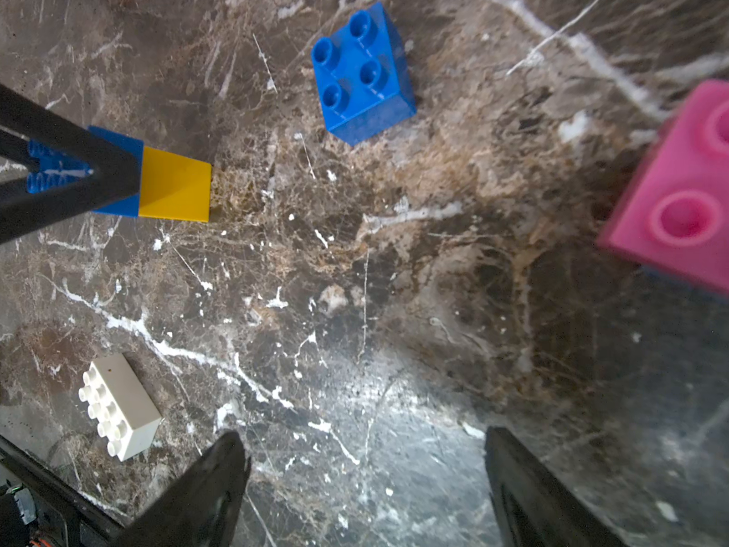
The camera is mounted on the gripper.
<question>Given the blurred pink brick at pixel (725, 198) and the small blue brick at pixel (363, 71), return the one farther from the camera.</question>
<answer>the small blue brick</answer>
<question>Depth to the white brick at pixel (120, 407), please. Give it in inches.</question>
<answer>about 8.3 inches</answer>
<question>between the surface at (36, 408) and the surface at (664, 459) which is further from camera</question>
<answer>the surface at (36, 408)</answer>
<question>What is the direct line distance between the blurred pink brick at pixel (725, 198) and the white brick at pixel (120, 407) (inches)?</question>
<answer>about 11.8 inches</answer>
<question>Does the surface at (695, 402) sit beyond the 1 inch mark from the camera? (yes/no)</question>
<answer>yes</answer>
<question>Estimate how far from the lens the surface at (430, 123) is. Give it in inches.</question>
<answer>about 4.7 inches</answer>
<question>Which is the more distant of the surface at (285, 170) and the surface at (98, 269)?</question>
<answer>the surface at (98, 269)</answer>
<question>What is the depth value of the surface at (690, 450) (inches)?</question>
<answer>about 3.5 inches</answer>
